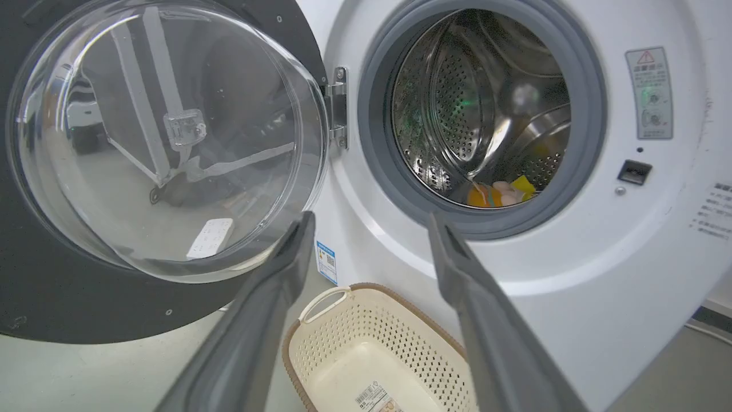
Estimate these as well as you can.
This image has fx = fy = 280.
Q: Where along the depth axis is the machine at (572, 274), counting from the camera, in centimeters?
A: 33 centimeters
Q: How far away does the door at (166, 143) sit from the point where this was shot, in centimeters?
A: 30 centimeters
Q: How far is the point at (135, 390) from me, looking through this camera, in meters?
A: 0.53 meters
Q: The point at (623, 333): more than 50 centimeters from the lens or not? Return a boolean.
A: false
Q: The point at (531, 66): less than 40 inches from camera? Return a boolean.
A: true
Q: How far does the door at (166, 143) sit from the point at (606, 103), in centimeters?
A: 46 centimeters
